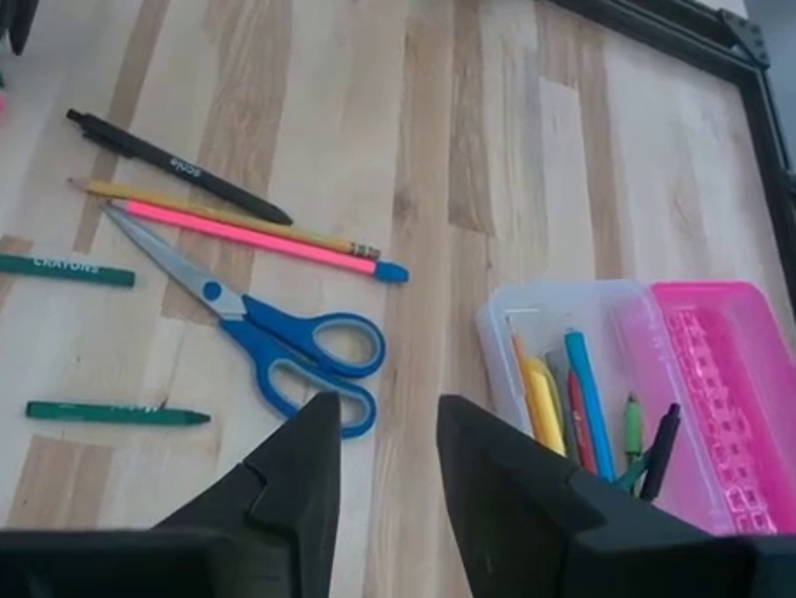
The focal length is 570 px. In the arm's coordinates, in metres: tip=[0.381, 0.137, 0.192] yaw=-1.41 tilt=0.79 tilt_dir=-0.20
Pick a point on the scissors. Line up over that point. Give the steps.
Scissors: at (276, 337)
Spot straight below the gripper: (221, 490)
Gap right in the image ~ 0.024 m
Gap up in the image ~ 0.085 m
Image right, in the arm's axes = (cos(yaw), sin(yaw)) = (cos(-1.41), sin(-1.41)) = (0.160, -0.987)
Image up, in the arm's axes = (-sin(yaw), cos(yaw)) = (0.987, 0.160)
Move = gap right * image right + gap up * image up = 0.024 * (0.160, -0.987) + 0.085 * (0.987, 0.160) = (0.088, -0.010) m
New position = tip + move = (0.381, 0.137) + (0.088, -0.010) = (0.469, 0.127) m
Length of the move = sqrt(0.088**2 + (-0.010)**2) = 0.089 m
Lined up before moving (within 0.02 m)? 0.089 >= 0.02, so no
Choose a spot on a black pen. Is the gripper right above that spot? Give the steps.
Black pen: at (101, 131)
Spot straight below the gripper: (221, 490)
Gap right in the image ~ -0.087 m
Gap up in the image ~ 0.197 m
Image right, in the arm's axes = (cos(yaw), sin(yaw)) = (cos(-1.41), sin(-1.41)) = (0.160, -0.987)
Image up, in the arm's axes = (-sin(yaw), cos(yaw)) = (0.987, 0.160)
Move = gap right * image right + gap up * image up = -0.087 * (0.160, -0.987) + 0.197 * (0.987, 0.160) = (0.181, 0.117) m
New position = tip + move = (0.381, 0.137) + (0.181, 0.117) = (0.562, 0.254) m
Length of the move = sqrt(0.181**2 + 0.117**2) = 0.216 m
Lined up (within 0.02 m)? 0.216 >= 0.02, so no
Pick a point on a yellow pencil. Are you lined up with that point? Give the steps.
Yellow pencil: at (101, 189)
Spot straight below the gripper: (221, 490)
Gap right in the image ~ -0.081 m
Gap up in the image ~ 0.161 m
Image right, in the arm's axes = (cos(yaw), sin(yaw)) = (cos(-1.41), sin(-1.41)) = (0.160, -0.987)
Image up, in the arm's axes = (-sin(yaw), cos(yaw)) = (0.987, 0.160)
Move = gap right * image right + gap up * image up = -0.081 * (0.160, -0.987) + 0.161 * (0.987, 0.160) = (0.146, 0.106) m
New position = tip + move = (0.381, 0.137) + (0.146, 0.106) = (0.527, 0.243) m
Length of the move = sqrt(0.146**2 + 0.106**2) = 0.180 m
Lined up (within 0.02 m)? 0.180 >= 0.02, so no
